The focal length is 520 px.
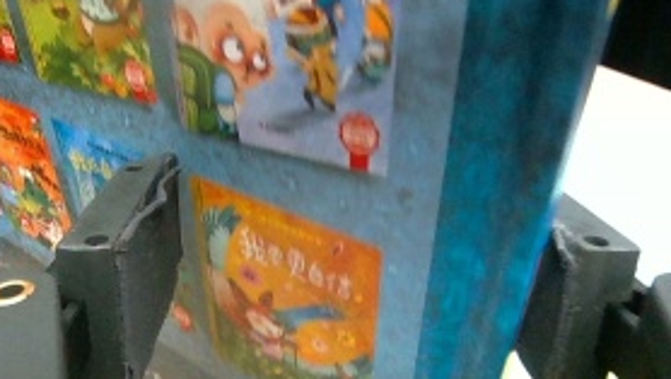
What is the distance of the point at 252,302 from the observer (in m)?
0.097

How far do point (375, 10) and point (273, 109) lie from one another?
0.87 inches

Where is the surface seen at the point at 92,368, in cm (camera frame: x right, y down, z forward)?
(-3.5, 2.6, 7.2)

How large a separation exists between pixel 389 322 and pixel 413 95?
3.6 cm

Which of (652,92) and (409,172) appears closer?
(409,172)

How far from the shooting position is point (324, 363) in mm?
93

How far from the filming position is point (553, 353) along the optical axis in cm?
8.0

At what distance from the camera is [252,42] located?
72 millimetres

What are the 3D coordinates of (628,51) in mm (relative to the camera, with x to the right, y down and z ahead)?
(834, -398, 1593)

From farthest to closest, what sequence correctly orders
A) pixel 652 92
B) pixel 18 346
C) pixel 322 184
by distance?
pixel 652 92
pixel 322 184
pixel 18 346

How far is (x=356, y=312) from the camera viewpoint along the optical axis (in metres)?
0.085

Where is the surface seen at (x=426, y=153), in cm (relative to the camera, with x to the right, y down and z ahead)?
(1.1, -0.5, 6.6)

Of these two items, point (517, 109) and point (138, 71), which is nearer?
point (517, 109)

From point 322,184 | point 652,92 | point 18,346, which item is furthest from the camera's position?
point 652,92

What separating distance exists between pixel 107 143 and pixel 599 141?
53.0cm

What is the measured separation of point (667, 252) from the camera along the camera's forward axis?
40.0cm

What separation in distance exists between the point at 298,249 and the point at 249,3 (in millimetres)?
39

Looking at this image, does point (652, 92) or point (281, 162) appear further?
point (652, 92)

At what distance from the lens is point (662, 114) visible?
60.6cm

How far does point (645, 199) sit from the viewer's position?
454 mm

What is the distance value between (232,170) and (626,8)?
5.849ft

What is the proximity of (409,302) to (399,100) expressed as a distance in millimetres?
30

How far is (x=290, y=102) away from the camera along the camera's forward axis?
0.073 meters
